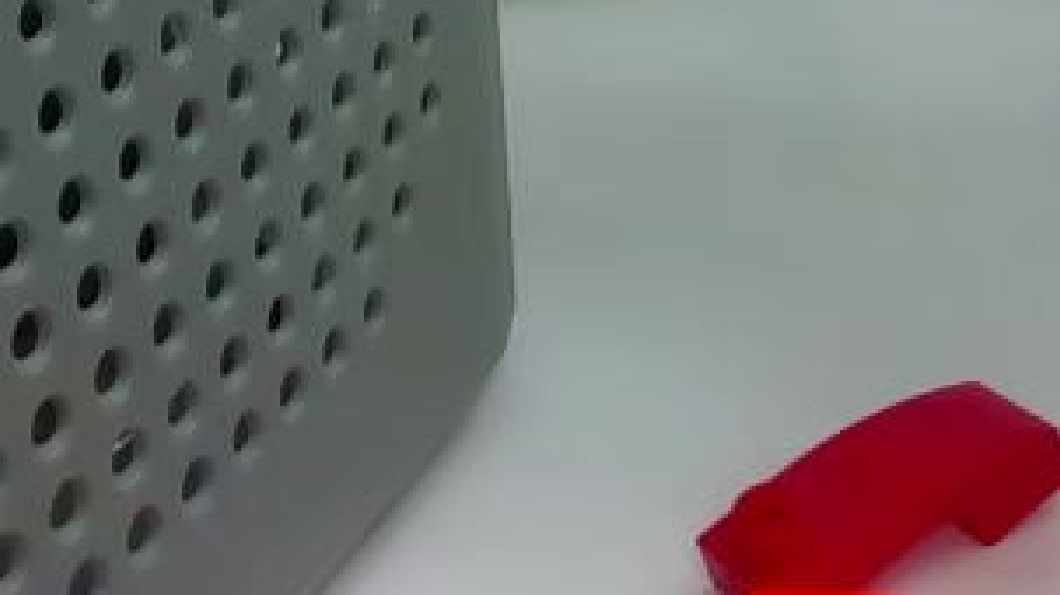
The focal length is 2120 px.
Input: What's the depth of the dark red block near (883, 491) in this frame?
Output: About 27.2 cm.
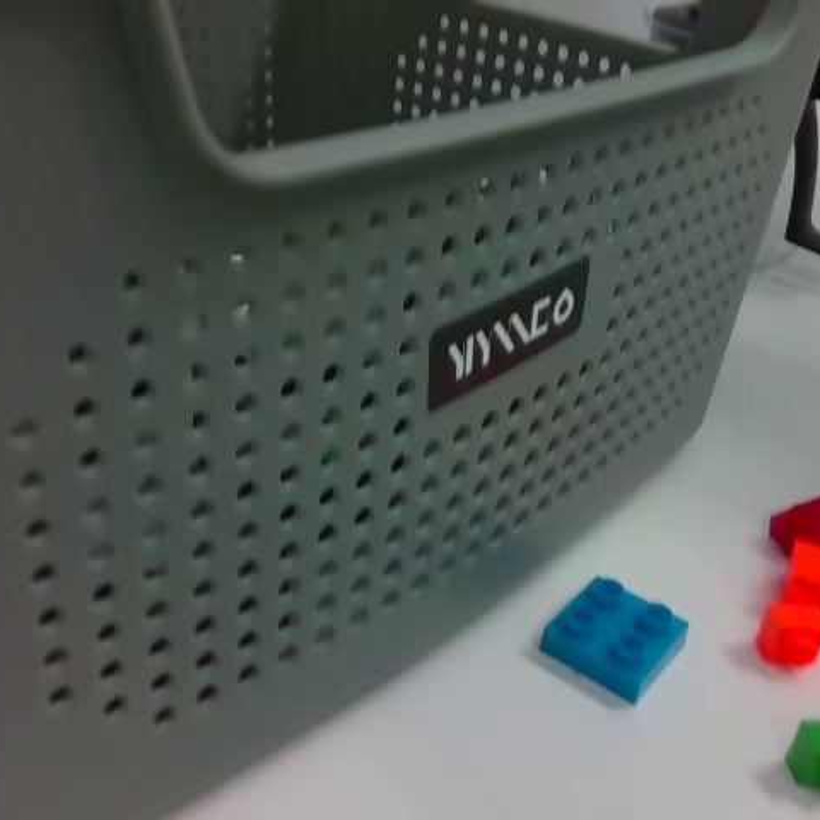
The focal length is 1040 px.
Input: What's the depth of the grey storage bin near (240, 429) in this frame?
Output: About 19.6 cm.
